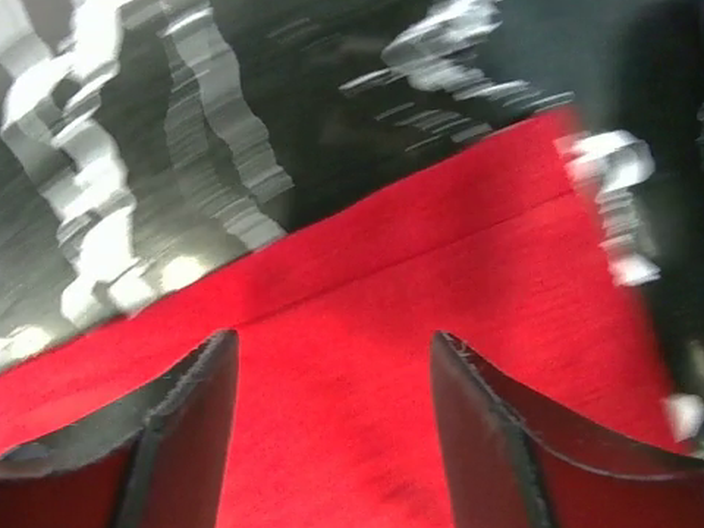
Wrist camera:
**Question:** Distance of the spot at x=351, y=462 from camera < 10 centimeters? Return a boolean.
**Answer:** False

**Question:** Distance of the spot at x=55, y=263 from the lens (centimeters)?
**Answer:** 16.2 centimeters

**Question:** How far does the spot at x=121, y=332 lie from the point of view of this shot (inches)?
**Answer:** 6.6 inches

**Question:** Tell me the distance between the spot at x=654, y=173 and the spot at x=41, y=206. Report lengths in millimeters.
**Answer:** 166 millimeters

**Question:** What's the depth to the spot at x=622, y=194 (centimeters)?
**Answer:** 15.4 centimeters

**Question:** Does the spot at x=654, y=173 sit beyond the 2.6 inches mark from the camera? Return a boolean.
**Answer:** True

